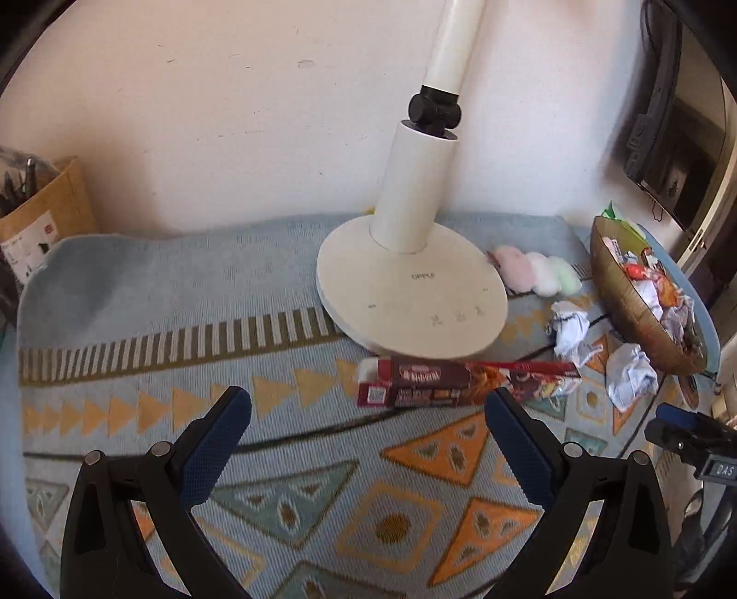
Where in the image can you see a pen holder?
[32, 217]

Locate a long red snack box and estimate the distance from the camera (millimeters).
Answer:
[461,383], 157 millimeters

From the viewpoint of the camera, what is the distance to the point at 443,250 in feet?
0.783

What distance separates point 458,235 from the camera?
258 mm

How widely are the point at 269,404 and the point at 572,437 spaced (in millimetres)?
218

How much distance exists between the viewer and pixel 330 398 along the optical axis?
15.8 cm

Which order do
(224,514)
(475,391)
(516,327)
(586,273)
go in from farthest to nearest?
(586,273)
(516,327)
(475,391)
(224,514)

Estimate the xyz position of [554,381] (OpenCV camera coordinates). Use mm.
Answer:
(136, 53, 166)

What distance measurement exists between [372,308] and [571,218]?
18.29 inches

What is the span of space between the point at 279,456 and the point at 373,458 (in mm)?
51

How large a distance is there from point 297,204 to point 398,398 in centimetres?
19.3

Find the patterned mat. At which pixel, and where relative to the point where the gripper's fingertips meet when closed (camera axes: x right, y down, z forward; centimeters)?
(138, 295), offset (-18.1, -4.5, 4.3)

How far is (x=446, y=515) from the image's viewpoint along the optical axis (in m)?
0.121

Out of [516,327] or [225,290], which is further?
[516,327]

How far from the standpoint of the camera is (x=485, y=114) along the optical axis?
222 mm

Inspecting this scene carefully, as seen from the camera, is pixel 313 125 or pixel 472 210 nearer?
pixel 313 125

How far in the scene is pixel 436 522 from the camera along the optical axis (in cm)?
11.8

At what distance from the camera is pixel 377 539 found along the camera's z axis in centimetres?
10.9

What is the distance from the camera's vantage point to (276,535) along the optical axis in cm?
10.2

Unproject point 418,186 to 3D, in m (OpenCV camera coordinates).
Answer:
(0.037, -0.084, 0.183)
